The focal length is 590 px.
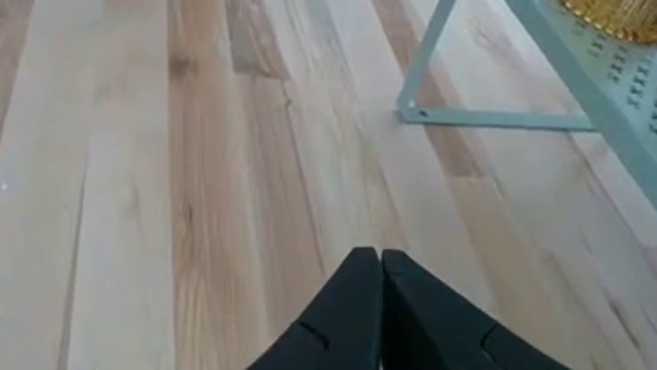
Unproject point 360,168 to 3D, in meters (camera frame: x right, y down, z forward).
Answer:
(0.019, -0.010, 0.362)

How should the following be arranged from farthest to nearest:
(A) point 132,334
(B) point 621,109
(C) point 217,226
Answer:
(C) point 217,226
(A) point 132,334
(B) point 621,109

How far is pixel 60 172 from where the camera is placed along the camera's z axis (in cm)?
29.8

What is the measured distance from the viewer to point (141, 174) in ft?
1.023

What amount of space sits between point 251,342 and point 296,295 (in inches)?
1.37

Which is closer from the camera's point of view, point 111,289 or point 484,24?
point 111,289

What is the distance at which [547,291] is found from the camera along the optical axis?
33.8 centimetres

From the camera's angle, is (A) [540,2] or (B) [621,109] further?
(A) [540,2]

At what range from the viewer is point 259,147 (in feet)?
1.149

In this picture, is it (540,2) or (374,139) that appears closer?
(540,2)

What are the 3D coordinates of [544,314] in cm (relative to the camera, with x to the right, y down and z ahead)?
(11.9, 7.1, 32.6)

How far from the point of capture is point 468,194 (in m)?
0.375

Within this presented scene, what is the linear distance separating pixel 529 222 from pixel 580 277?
4.4 cm

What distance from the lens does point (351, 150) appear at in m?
0.370

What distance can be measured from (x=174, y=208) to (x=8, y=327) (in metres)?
0.094

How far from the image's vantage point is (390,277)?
0.295ft

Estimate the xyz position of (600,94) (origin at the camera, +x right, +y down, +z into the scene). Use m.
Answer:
(0.109, -0.036, 0.236)

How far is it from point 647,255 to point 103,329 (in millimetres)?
331

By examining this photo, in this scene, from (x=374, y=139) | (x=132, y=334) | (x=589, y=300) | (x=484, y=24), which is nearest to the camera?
(x=132, y=334)

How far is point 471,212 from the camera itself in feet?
1.195

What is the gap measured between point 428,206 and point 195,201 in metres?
0.139

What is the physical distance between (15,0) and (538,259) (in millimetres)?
367

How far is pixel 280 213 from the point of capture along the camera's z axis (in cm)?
32.1
